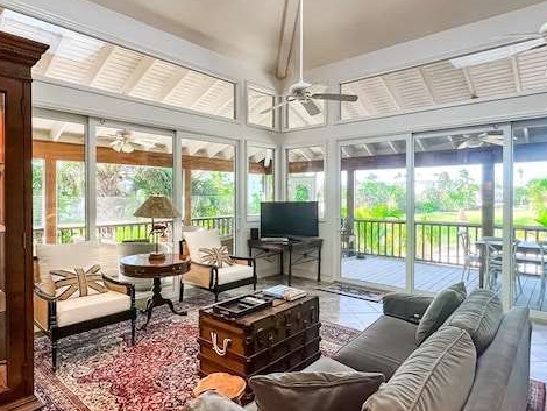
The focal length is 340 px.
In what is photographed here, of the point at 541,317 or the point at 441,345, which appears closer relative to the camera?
the point at 441,345

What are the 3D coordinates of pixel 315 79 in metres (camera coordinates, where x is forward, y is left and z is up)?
(5.56, -0.70, 2.10)

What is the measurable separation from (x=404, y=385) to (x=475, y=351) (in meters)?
0.57

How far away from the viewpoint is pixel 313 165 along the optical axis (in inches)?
226

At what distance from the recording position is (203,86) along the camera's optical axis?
4824 millimetres

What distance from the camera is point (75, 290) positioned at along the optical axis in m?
2.93

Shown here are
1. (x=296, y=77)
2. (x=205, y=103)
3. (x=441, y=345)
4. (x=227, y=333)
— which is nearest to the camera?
(x=441, y=345)

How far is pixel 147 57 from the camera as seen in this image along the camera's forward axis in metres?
4.12

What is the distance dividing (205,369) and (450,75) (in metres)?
4.46

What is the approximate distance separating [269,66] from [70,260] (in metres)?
4.30

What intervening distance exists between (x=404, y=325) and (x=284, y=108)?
4422 mm

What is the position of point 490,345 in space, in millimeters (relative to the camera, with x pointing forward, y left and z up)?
(1622, -1022, -657)

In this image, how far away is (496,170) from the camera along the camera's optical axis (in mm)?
4180

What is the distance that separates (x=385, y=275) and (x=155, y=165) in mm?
3781

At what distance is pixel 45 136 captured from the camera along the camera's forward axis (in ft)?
11.2

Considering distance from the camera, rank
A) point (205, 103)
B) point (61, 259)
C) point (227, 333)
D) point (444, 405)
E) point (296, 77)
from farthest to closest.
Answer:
point (296, 77) → point (205, 103) → point (61, 259) → point (227, 333) → point (444, 405)

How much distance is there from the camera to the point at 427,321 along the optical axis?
78.9 inches

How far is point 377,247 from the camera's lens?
5.37 m

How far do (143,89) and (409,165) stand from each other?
370 cm

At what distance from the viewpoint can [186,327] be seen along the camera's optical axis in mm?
3514

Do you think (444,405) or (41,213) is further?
(41,213)

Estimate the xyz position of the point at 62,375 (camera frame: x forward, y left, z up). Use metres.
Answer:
(2.57, 1.63, -1.31)

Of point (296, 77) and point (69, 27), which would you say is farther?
point (296, 77)
